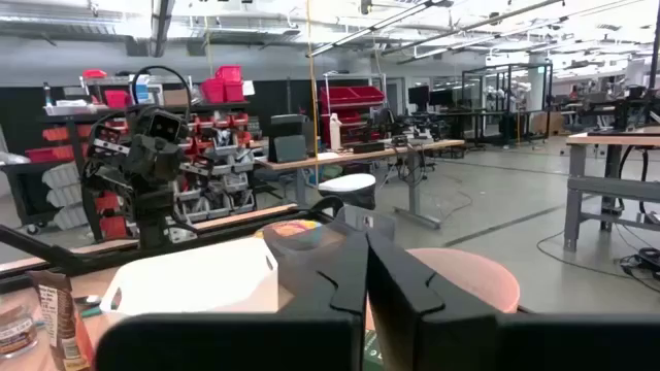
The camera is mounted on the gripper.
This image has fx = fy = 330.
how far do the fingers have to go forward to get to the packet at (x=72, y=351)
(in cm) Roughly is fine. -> 17
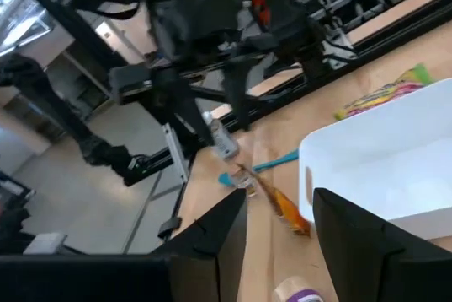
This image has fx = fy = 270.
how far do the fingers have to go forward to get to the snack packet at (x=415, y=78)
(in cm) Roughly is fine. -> 31
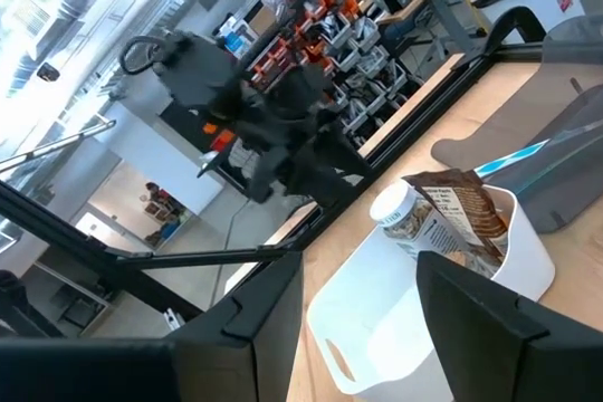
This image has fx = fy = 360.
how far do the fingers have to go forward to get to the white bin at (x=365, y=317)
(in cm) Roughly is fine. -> 20
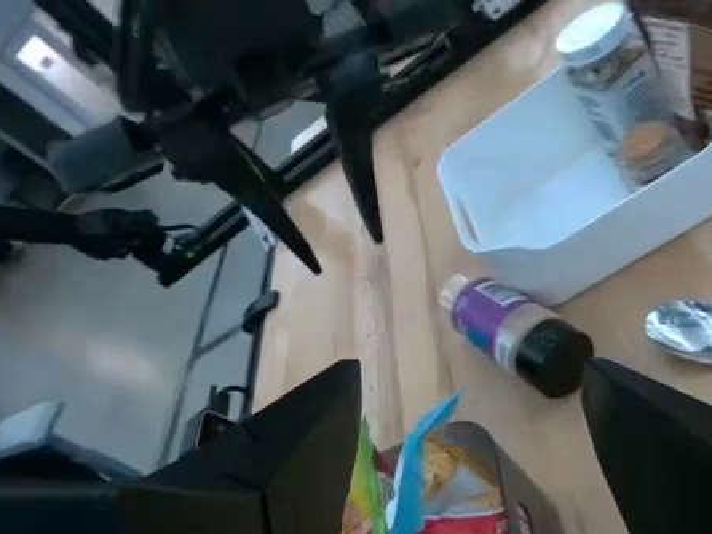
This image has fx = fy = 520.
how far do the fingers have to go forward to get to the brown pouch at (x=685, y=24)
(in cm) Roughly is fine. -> 22
